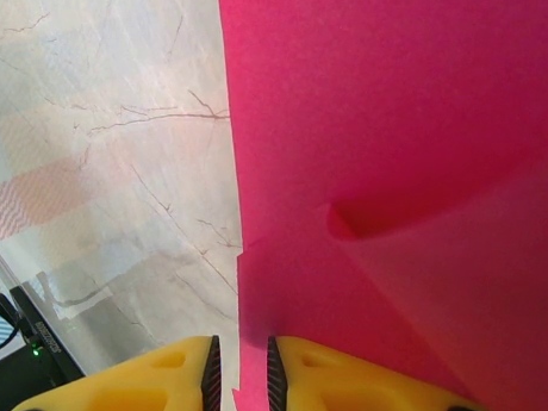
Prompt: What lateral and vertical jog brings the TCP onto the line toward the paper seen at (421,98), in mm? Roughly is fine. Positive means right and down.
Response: 19, -58

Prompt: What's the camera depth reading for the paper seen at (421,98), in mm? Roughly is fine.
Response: 51

